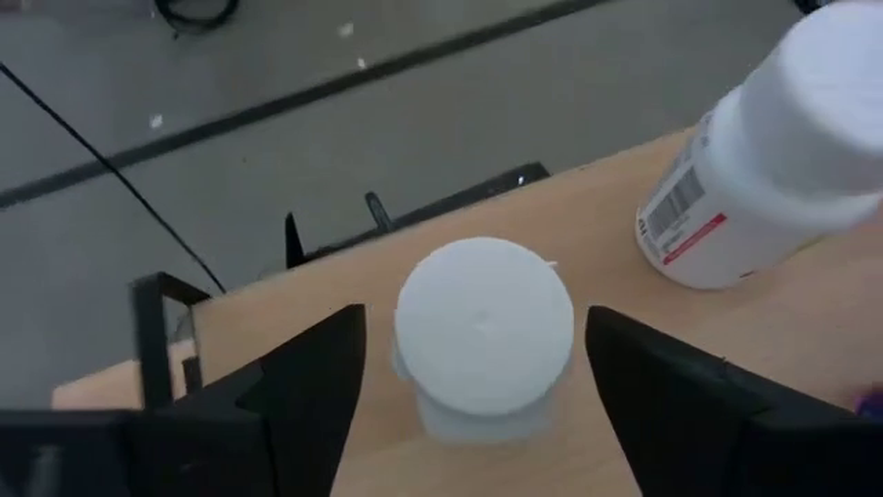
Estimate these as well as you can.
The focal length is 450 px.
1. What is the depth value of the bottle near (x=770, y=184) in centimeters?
Approx. 11.7 cm
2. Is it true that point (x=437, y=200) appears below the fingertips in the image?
No
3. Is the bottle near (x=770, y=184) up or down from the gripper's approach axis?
Up
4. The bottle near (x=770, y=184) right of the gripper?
Yes
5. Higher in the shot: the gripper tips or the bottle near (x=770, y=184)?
The bottle near (x=770, y=184)
